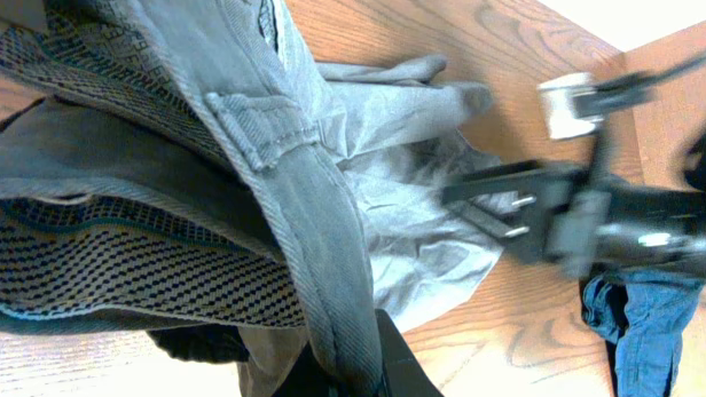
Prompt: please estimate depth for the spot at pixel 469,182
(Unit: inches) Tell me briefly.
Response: Estimated at 10.3 inches.

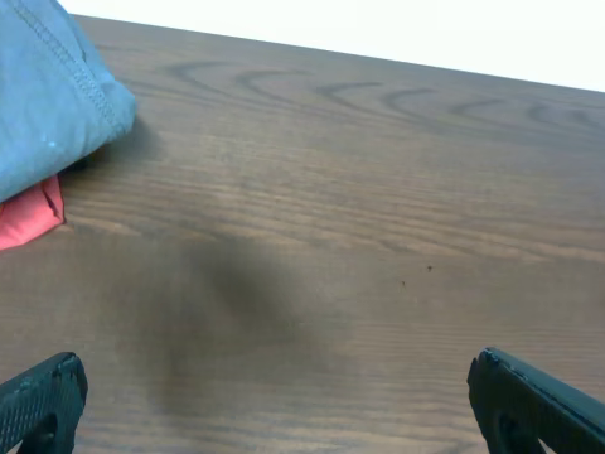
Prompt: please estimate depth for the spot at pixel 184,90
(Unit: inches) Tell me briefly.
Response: Estimated at 19.6 inches.

